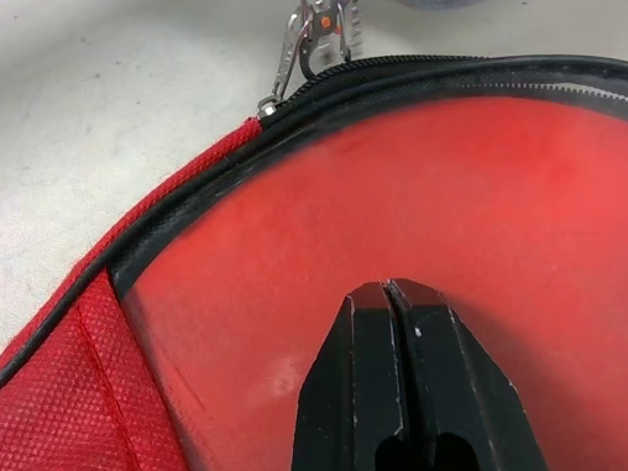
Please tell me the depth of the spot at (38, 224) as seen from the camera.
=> 13.4 cm.
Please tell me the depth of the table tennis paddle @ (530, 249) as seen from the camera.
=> 10.7 cm.
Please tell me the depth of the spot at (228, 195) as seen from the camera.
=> 11.8 cm.
